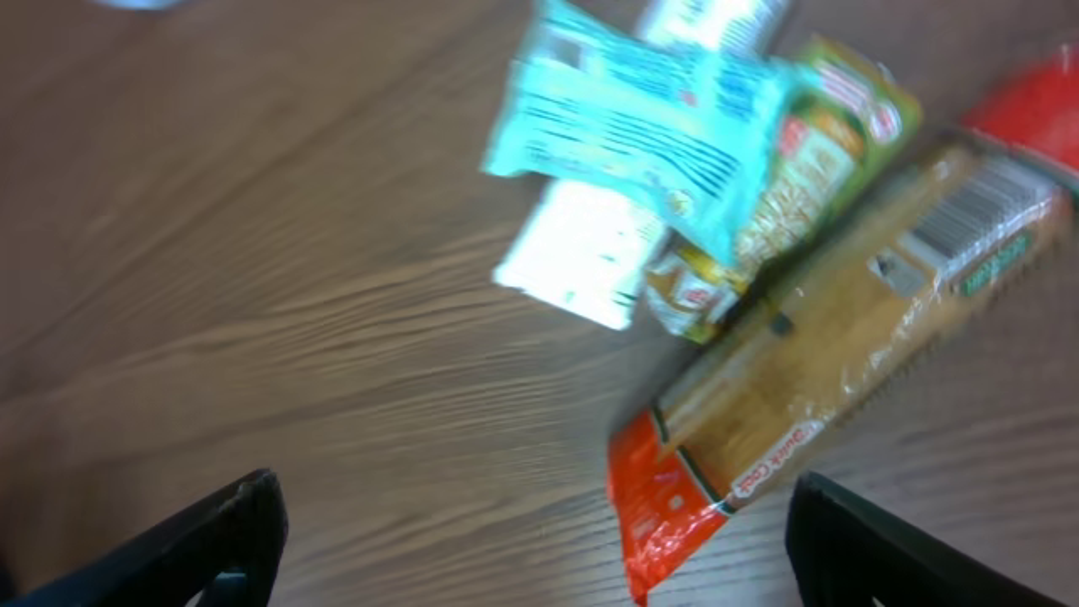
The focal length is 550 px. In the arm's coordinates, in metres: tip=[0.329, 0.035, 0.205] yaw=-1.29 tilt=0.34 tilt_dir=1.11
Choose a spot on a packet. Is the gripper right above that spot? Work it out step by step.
Packet: at (852, 123)
Where the gripper would land: (635, 293)
Gap right in the picture ≈ 0.086 m
Gap up in the picture ≈ 0.081 m
Picture right, in the arm's axes = (cos(yaw), sin(yaw)) = (cos(-1.29), sin(-1.29)) = (0.277, -0.961)
Picture up, in the arm's axes = (-sin(yaw), cos(yaw)) = (0.961, 0.277)
Move = gap right × picture right + gap up × picture up = 0.086 × (0.277, -0.961) + 0.081 × (0.961, 0.277) = (0.102, -0.060) m
Target = tip + move = (0.329, 0.035) + (0.102, -0.060) = (0.431, -0.025) m
Distance to move = √(0.102² + (-0.060)²) = 0.118 m
Lined up (within 0.02 m)? 0.118 ≥ 0.02, so no
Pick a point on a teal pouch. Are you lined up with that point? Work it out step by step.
Teal pouch: at (643, 120)
Where the gripper would land: (635, 293)
Gap right in the picture ≈ 0.003 m
Gap up in the picture ≈ 0.083 m
Picture right, in the arm's axes = (cos(yaw), sin(yaw)) = (cos(-1.29), sin(-1.29)) = (0.277, -0.961)
Picture up, in the arm's axes = (-sin(yaw), cos(yaw)) = (0.961, 0.277)
Move = gap right × picture right + gap up × picture up = 0.003 × (0.277, -0.961) + 0.083 × (0.961, 0.277) = (0.081, 0.020) m
Target = tip + move = (0.329, 0.035) + (0.081, 0.020) = (0.410, 0.055) m
Distance to move = √(0.081² + 0.020²) = 0.083 m
Lined up (within 0.02 m)? 0.083 ≥ 0.02, so no
